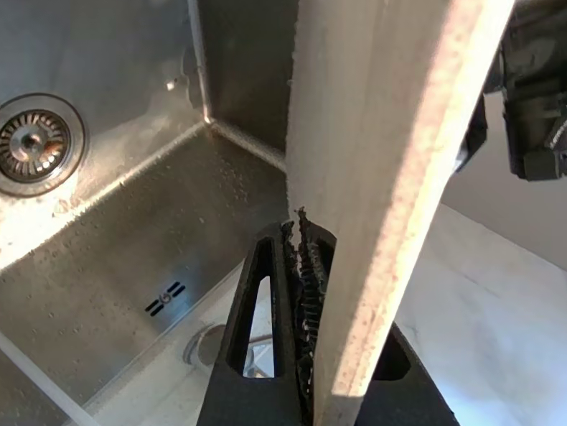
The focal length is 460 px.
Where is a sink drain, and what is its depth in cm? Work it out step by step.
Position in the image: (32, 136)
Opposite edges: (31, 95), (31, 195)
Apparent size = 195 - 95 = 100 px
Actual size ~ 11.0 cm
Depth = focal length * actual size / apparent size = 460 * 11.0 / 100 = 50.6 cm
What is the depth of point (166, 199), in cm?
58.7
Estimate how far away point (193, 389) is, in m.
0.54
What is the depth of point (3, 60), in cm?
41.7
